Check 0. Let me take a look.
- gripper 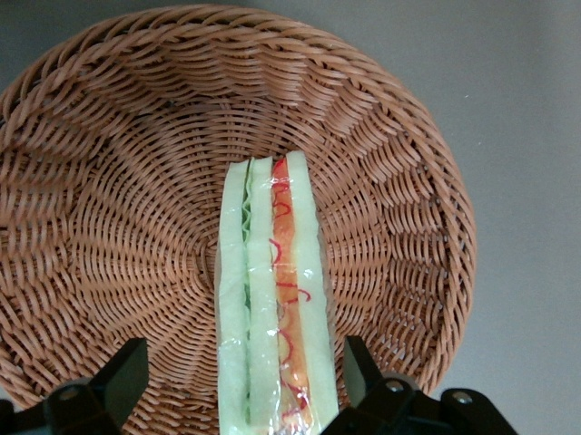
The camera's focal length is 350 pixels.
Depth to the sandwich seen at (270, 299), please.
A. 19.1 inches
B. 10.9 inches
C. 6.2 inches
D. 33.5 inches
C.
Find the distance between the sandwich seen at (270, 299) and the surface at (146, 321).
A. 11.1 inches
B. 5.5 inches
B.
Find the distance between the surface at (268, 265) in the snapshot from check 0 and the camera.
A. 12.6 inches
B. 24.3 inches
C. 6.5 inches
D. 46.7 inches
C.
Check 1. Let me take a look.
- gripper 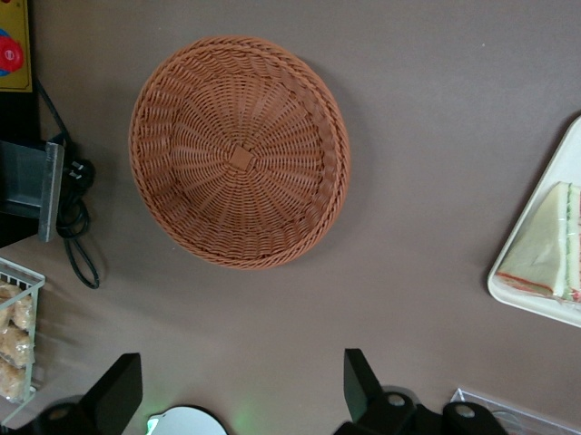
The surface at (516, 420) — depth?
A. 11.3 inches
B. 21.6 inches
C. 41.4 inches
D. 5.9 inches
B.
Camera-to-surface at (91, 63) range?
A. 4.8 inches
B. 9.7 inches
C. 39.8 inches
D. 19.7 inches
D.
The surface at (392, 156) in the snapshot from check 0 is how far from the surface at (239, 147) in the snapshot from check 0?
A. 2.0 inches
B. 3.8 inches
B.
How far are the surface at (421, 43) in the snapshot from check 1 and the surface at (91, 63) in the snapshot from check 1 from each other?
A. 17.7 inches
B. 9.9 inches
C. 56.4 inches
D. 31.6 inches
A.
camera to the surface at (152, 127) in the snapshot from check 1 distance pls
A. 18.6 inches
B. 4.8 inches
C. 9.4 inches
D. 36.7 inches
A.
